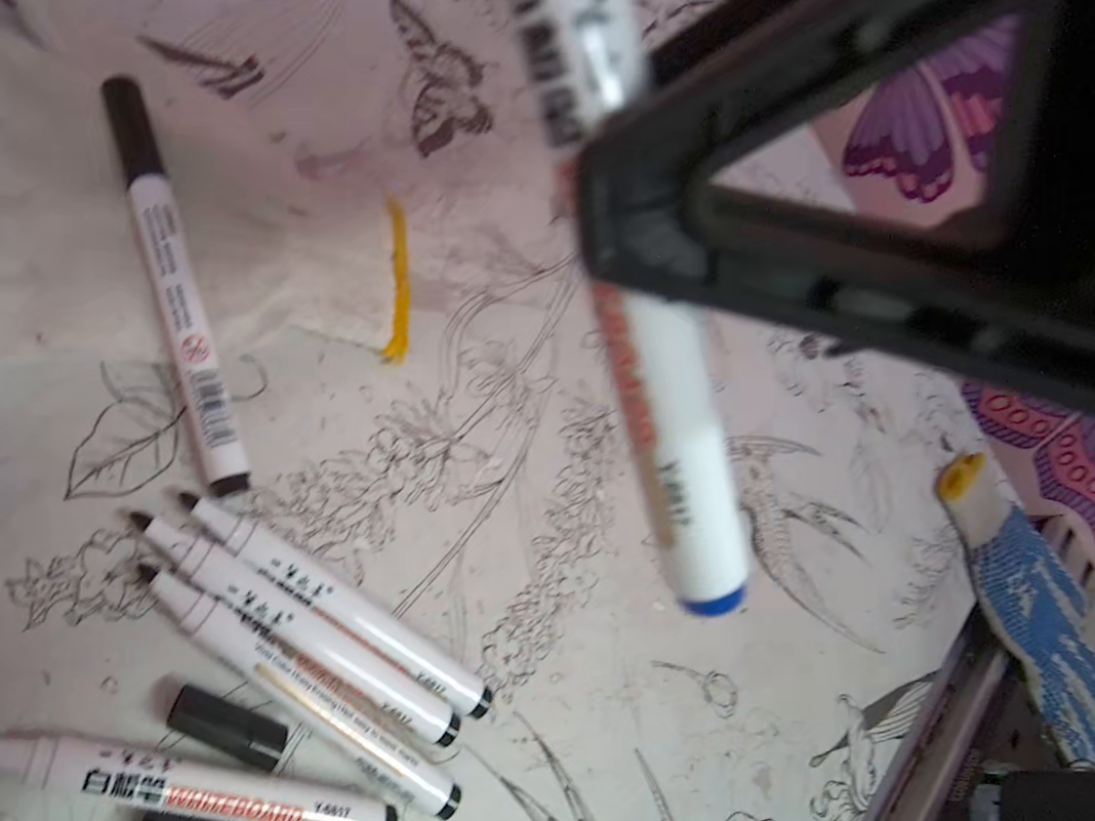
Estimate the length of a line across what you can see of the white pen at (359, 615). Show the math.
Physical size ≈ 12.6 cm
Opposite edges: (184, 493), (490, 706)
Size in the image = √((490 - 184)² + (706 - 493)²) = 373 px
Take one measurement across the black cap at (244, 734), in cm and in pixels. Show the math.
Physical size ≈ 3.5 cm
Opposite edges: (175, 702), (283, 753)
Size in the image = √((283 - 175)² + (753 - 702)²) = 119 px
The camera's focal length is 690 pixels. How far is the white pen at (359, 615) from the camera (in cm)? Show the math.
Distance from the camera = focal length · physical size / size in the image = 690 · 12.6 / 373 = 23.3 cm
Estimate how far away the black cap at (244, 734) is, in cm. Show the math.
Distance from the camera = focal length · physical size / size in the image = 690 · 3.5 / 119 = 20.3 cm
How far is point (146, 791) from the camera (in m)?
0.190
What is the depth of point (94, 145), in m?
0.240
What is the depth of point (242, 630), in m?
0.215
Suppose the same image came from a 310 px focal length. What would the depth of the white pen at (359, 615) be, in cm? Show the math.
Distance from the camera = focal length · physical size / size in the image = 310 · 12.6 / 373 = 10.5 cm
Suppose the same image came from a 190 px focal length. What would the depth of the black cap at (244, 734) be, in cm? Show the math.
Distance from the camera = focal length · physical size / size in the image = 190 · 3.5 / 119 = 5.6 cm
